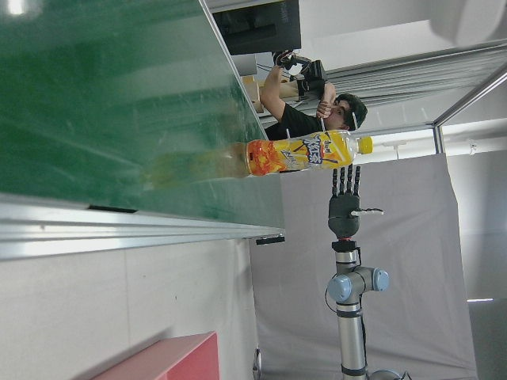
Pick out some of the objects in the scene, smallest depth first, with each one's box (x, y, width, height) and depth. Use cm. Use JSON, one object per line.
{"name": "orange drink bottle", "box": [246, 131, 126, 45], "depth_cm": 64.1}
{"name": "red box", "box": [94, 332, 125, 48], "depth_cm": 66.5}
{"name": "black monitor", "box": [213, 0, 88, 55], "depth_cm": 118.4}
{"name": "gray curtain", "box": [250, 154, 227, 226], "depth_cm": 157.5}
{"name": "gray curtain", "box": [297, 40, 210, 75], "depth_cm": 271.7}

